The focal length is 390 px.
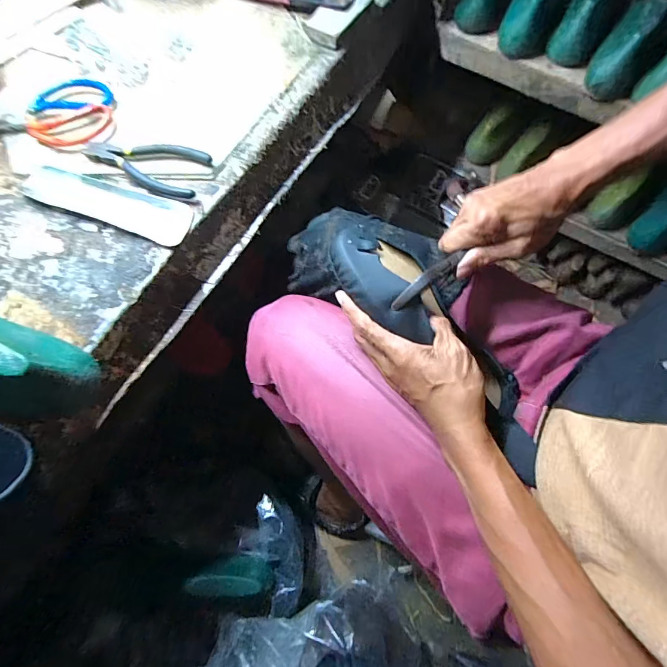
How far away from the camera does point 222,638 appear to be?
0.611m

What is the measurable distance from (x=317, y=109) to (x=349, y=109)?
58 mm

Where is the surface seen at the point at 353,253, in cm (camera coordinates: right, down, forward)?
(2.1, -8.3, 40.3)

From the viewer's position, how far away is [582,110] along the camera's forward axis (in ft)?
2.186

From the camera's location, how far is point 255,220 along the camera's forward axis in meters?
0.496

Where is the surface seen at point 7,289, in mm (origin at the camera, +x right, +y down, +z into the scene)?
(-342, -46, 405)

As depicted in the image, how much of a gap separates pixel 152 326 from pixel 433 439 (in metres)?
0.330

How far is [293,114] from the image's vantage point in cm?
49.0

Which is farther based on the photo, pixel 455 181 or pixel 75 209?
pixel 455 181

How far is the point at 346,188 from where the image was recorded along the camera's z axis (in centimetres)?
84.4

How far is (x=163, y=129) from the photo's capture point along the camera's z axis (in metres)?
0.495

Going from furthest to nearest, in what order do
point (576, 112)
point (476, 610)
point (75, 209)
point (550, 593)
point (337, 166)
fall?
point (337, 166)
point (576, 112)
point (75, 209)
point (476, 610)
point (550, 593)

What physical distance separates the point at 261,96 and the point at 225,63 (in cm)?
8.1

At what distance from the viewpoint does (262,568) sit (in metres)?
0.644

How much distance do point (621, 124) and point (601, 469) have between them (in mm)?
310

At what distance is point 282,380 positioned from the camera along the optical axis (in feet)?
1.485

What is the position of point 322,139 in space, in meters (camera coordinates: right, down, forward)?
(-0.015, -0.271, 0.538)

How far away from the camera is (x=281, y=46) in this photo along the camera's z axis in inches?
20.38

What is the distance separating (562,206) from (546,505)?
0.276 m

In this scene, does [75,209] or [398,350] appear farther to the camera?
[75,209]

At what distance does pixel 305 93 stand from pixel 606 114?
20.40 inches

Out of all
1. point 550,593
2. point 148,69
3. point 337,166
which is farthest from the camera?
point 337,166

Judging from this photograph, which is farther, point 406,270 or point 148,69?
point 148,69
